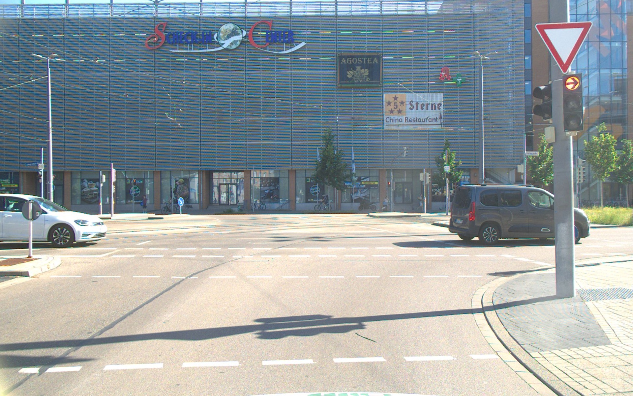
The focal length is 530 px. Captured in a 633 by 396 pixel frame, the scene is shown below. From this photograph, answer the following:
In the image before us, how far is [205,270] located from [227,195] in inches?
2186

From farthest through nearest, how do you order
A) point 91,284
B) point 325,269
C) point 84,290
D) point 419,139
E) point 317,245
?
point 419,139
point 317,245
point 325,269
point 91,284
point 84,290

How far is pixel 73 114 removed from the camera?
63.3 meters

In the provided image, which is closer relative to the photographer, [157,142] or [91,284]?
[91,284]

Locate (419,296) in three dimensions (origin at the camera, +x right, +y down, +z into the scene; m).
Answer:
(1.53, 1.51, 8.35)

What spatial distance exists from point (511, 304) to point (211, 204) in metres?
60.1

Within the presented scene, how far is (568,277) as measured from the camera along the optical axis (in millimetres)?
9827

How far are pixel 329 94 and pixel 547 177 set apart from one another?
25420mm

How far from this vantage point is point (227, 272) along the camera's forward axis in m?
10.3

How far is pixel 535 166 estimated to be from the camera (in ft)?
180

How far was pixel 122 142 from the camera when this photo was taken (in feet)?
206

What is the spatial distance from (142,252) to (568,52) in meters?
10.7

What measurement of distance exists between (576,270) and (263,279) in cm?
631

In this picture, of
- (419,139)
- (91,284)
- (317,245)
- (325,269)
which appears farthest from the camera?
(419,139)

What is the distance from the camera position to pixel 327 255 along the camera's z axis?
13160 millimetres

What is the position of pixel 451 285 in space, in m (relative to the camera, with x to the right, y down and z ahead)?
(2.26, 1.52, 9.30)

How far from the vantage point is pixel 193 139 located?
6287 centimetres

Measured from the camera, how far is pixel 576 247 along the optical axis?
1556 centimetres

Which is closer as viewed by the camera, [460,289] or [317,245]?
[460,289]

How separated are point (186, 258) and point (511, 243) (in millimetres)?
9983

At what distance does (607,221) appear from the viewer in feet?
83.7

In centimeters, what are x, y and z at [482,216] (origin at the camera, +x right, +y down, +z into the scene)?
(493, 64, 1629)
